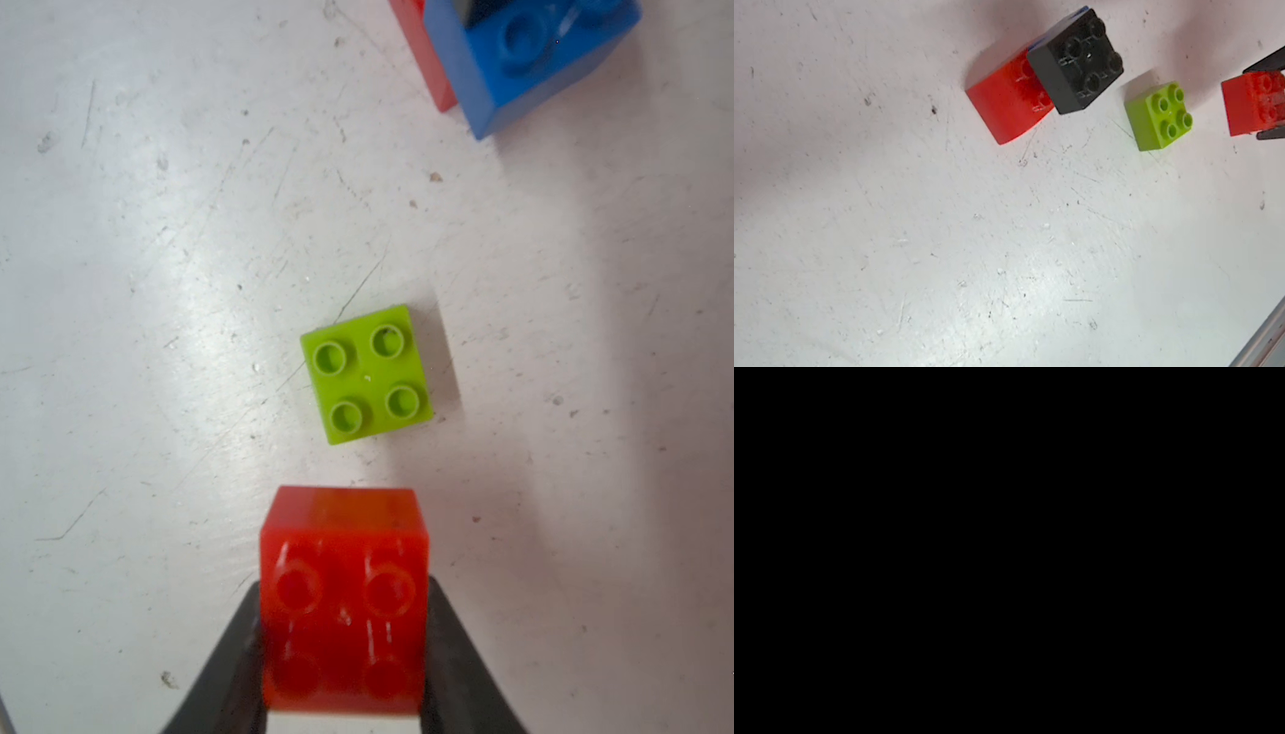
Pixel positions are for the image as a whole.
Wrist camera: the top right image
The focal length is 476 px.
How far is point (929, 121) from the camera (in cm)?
22.8
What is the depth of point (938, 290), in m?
0.228
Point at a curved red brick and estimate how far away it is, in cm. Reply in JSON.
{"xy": [1005, 108], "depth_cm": 23.5}
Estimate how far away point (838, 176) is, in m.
0.205
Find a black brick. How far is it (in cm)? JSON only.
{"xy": [1077, 71], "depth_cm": 21.3}
